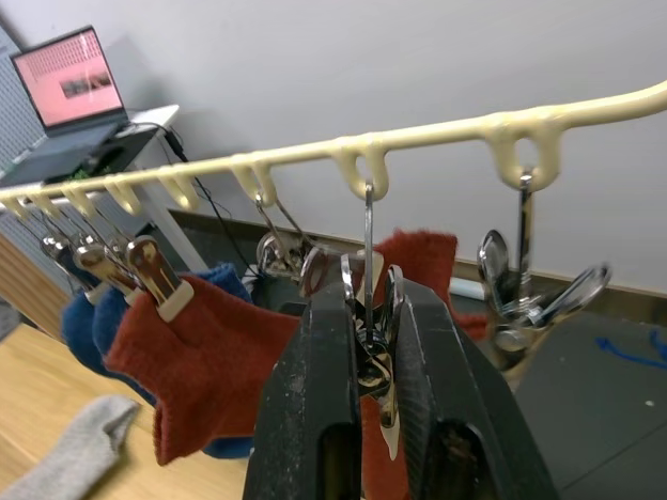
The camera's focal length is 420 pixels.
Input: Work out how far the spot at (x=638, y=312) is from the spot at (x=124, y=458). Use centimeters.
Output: 104.5
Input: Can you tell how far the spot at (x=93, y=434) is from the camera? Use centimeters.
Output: 37.6
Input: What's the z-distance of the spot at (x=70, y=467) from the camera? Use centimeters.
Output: 36.2
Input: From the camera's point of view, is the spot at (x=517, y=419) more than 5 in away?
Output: Nope
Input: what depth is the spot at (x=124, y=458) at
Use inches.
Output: 14.3
